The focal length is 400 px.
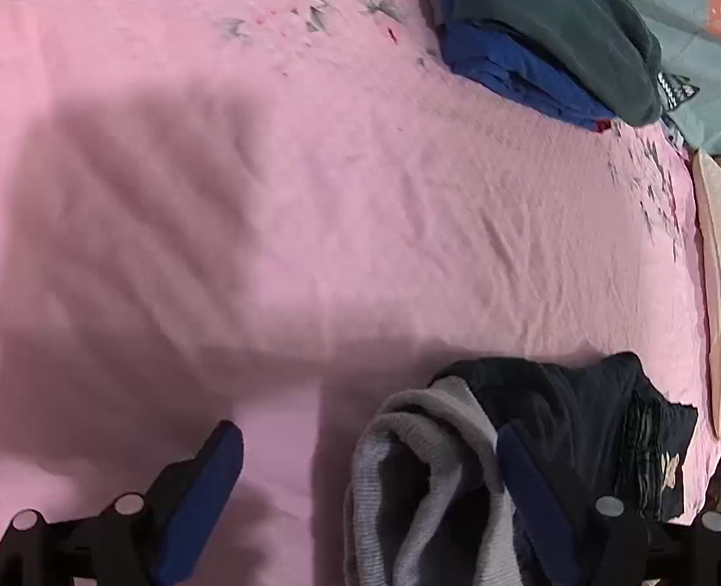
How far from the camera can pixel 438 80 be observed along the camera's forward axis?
0.207 metres

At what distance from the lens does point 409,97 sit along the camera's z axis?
0.627 feet

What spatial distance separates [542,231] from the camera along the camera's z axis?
23.7 cm

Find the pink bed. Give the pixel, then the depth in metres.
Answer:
[174, 232], 0.119 metres

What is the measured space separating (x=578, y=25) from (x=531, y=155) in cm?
11.1

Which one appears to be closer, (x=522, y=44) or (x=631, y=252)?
(x=522, y=44)

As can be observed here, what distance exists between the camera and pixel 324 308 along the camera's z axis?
0.472 ft

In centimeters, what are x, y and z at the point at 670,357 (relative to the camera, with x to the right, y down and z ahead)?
(38.6, 7.3, 38.1)

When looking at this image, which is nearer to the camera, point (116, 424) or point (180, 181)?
point (116, 424)

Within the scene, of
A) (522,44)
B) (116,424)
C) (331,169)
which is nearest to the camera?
(116,424)

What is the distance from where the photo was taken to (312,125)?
0.155 m

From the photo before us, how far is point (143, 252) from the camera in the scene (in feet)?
0.371

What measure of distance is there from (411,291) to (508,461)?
8.7 centimetres

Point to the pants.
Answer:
(576, 420)

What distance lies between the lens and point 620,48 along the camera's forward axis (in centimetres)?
22.9

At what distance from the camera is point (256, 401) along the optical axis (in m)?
0.124

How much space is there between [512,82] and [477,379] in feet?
0.668

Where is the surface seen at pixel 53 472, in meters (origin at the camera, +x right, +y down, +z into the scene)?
(-0.093, 0.052, 0.084)

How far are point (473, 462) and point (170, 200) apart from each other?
0.126 m
